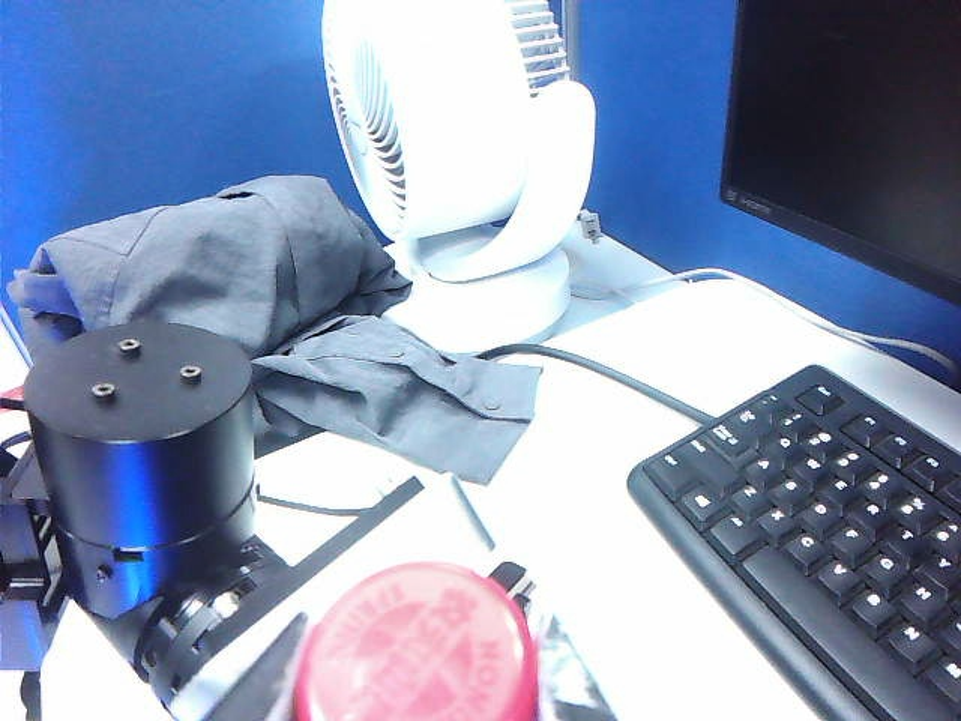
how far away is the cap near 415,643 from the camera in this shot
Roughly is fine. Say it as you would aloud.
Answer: Eight centimetres
